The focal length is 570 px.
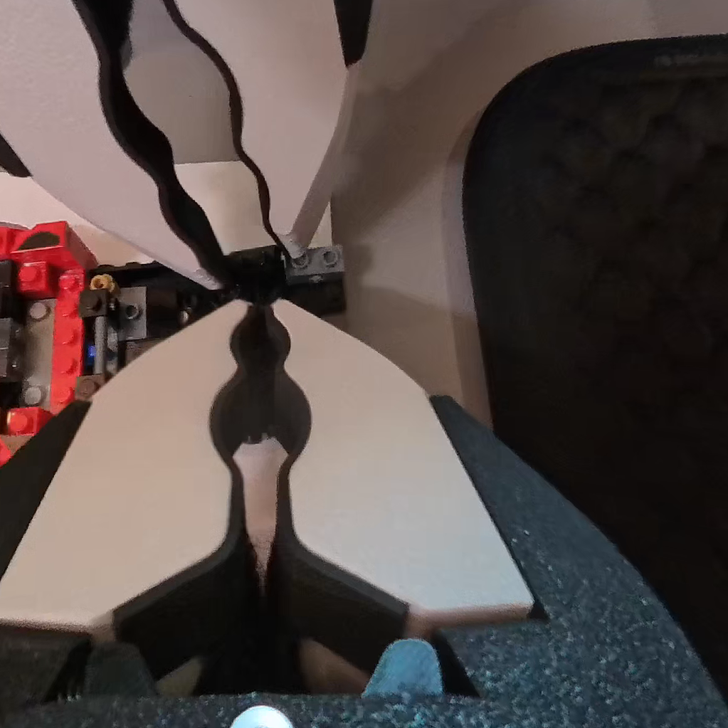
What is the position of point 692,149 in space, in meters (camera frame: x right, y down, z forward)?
(0.086, -0.059, 0.174)

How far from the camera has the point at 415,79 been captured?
0.647 ft

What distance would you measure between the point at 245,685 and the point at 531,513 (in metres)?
0.098

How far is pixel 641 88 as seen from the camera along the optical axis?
178mm

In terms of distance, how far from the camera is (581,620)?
6.9cm

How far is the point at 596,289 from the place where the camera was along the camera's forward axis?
16.0 cm

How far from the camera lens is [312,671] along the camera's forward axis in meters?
0.142

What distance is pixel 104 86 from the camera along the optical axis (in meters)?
0.096

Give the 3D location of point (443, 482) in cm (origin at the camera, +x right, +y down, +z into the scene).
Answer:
(1.0, 1.6, 8.4)

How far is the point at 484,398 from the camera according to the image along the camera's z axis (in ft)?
0.555

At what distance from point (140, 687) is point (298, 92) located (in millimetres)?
99

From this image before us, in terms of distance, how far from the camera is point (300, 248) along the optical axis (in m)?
0.145

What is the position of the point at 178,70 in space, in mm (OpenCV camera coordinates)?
(-66, -104, 191)

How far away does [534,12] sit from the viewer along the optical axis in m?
0.209
